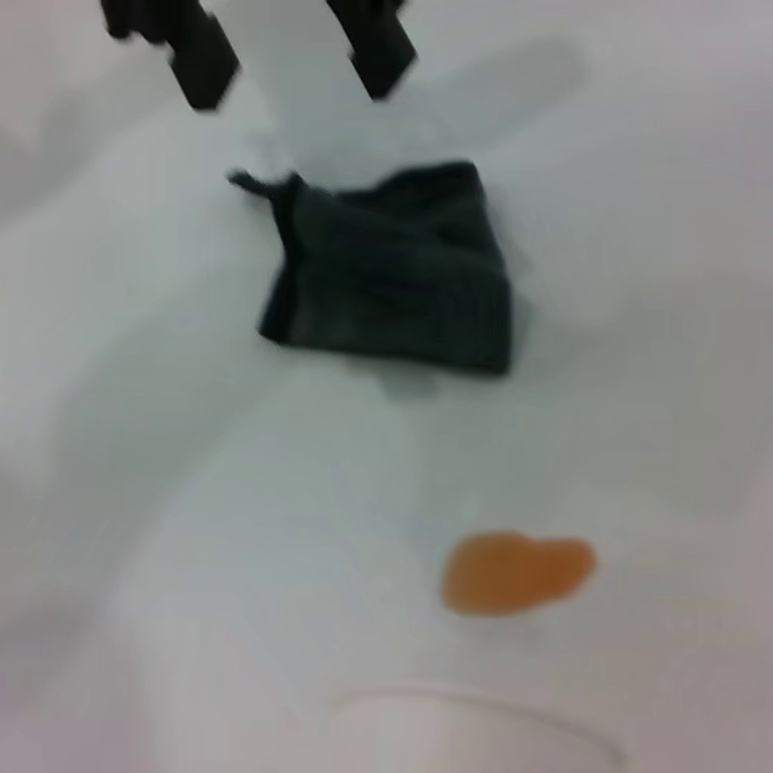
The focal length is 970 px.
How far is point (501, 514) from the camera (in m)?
0.33
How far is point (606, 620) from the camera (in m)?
0.30
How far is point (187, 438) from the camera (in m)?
0.37
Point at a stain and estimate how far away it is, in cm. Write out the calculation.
Pixel: (501, 572)
Edge pixels: (445, 574), (591, 574)
Apparent span = 591 − 445 = 146 px
Physical span ≈ 4.6 cm
Distance from the camera = focal length × physical span / apparent span = 970 × 4.6 / 146 = 30.6 cm
